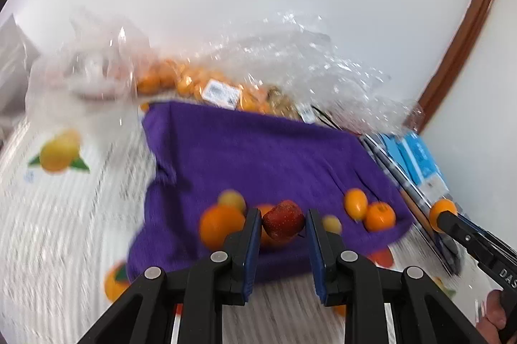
Please work out how wide the small red fruit at 284,220 is. 23 millimeters
I'd like the distance from the camera to the small red fruit at 284,220. 115 millimeters
Checking: how far is the purple cloth at 251,153 from my camera right now? 287 millimeters
